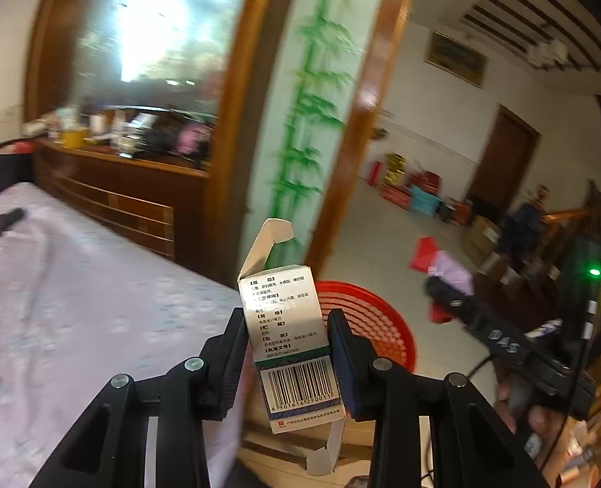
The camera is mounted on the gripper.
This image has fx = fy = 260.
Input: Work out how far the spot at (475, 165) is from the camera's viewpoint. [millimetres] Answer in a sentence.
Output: Relative to the camera, the spot at (475, 165) sits at a depth of 3200 mm.
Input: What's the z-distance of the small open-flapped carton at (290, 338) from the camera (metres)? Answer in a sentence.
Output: Relative to the camera, the small open-flapped carton at (290, 338) sits at a depth of 0.105 m.
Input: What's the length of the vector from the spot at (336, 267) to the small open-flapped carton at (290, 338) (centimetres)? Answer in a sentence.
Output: A string stretched from the spot at (336, 267) to the small open-flapped carton at (290, 338) would measure 176.0 cm.
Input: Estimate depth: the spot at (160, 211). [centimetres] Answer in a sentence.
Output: From the viewpoint of this photo, the spot at (160, 211) is 58.1 cm away.
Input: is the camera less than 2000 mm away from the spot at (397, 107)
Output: No
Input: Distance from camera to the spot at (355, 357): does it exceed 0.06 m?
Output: Yes
